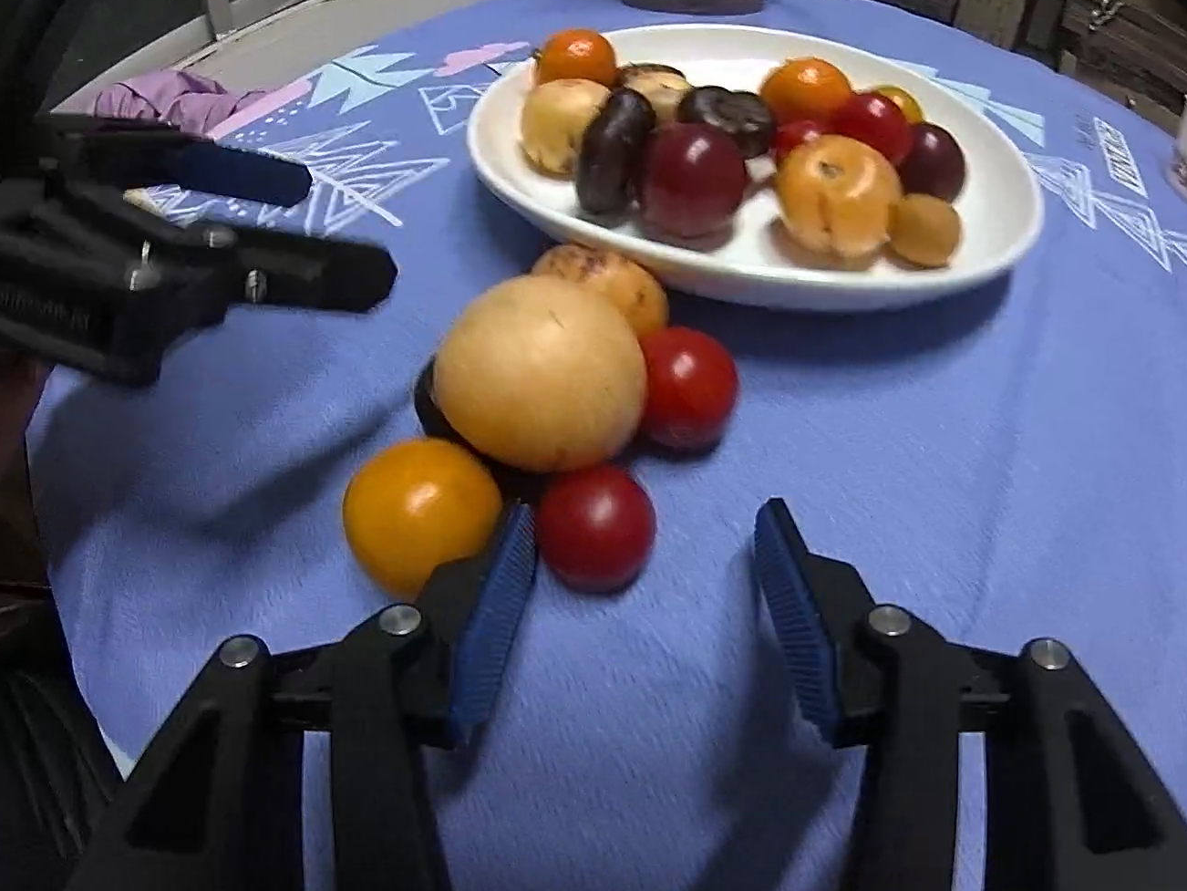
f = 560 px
(1) Check this for me: is the small red fruit at pixel 593,517 wider than 5 centimeters? Yes or no?
Solution: no
(2) camera frame: the location of the small orange fruit at pixel 421,505 relative to the small red fruit at pixel 593,517, as left/right, up/down, forward/back distances?
Solution: left by 3.4 centimeters, up by 0.3 centimeters, back by 1.0 centimeters
